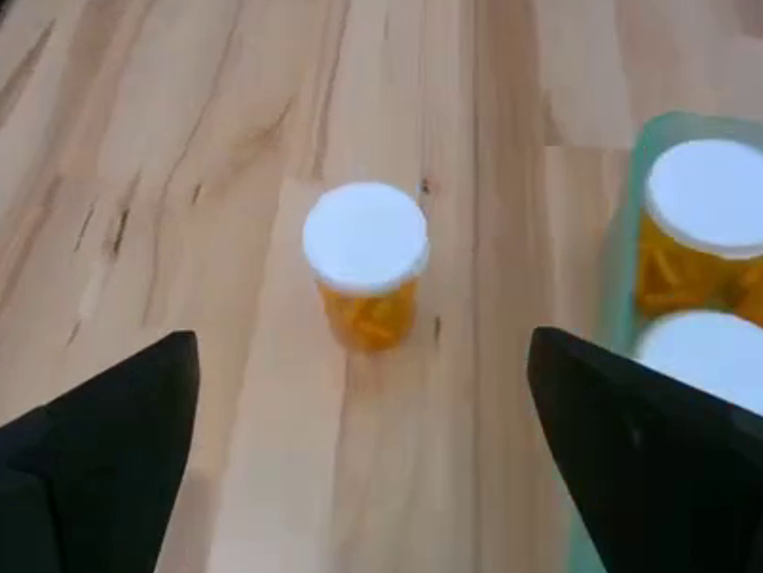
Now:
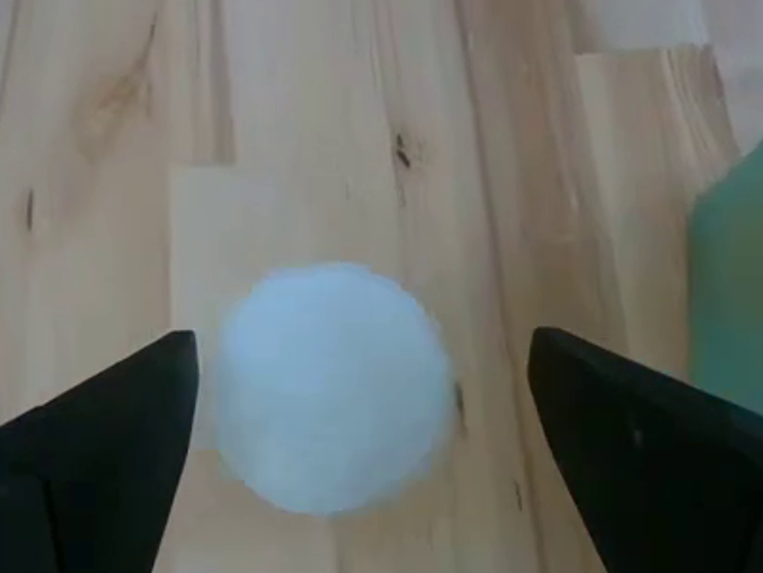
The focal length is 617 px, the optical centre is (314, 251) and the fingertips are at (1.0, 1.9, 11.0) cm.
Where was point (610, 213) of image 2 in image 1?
[554, 240]
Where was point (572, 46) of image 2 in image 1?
[544, 141]
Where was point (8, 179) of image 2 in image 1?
[188, 176]
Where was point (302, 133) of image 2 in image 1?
[366, 169]
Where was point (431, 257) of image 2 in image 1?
[435, 248]
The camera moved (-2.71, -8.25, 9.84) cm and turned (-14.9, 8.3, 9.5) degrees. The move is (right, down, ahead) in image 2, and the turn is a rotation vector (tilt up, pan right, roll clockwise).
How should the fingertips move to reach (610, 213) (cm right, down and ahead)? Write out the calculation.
Same point in image 1: (554, 240)
Lens distortion: small
Corrected for the turn = (554, 240) rotated by (14.9, -8.3, -9.5) degrees = (446, 47)
Parallax in y = 47 − 213 = -166 px
Pixels from centre = 47 − 251 = -204 px
Depth = (focal length × move down − pixels from centre × move ahead) ÷ parallax = (617 × (-8.25) − (-204) × 9.84) ÷ (-166) = (-5090.25 − (-2007.36)) ÷ (-166) = -3082.89 ÷ (-166) = 18.6 cm
Right of the camera = (x − centre x) × depth ÷ focal length = (610 − 314) × 18.6 ÷ 617 = 8.9 cm
Down from the camera = (y − centre y) × depth ÷ focal length = (213 − 251) × 18.6 ÷ 617 = -1.1 cm
Offset = (right, down, depth) − fingertips = (8.9, -1.1, 18.6) − (1.0, 1.9, 11.0) = (7.9, -3.0, 7.6) cm
Between the fingers? no
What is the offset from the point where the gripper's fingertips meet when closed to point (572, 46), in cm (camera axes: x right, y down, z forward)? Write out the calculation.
Same point in image 1: (544, 141)
Lens distortion: small
Corrected for the turn = (544, 141) rotated by (14.9, -8.3, -9.5) degrees = (427, -60)
Parallax in x = 427 − 572 = -145 px
Pixels from centre = 427 − 314 = 113 px
Depth = (focal length × move right − pixels from centre × move ahead) ÷ parallax = (617 × (-2.71) − 113 × 9.84) ÷ (-145) = (-1672.07 − 1111.92) ÷ (-145) = -2783.99 ÷ (-145) = 19.2 cm
Right of the camera = (x − centre x) × depth ÷ focal length = (572 − 314) × 19.2 ÷ 617 = 8.0 cm
Down from the camera = (y − centre y) × depth ÷ focal length = (46 − 251) × 19.2 ÷ 617 = -6.4 cm
Offset = (right, down, depth) − fingertips = (8.0, -6.4, 19.2) − (1.0, 1.9, 11.0) = (7.0, -8.3, 8.2) cm
Between the fingers? no
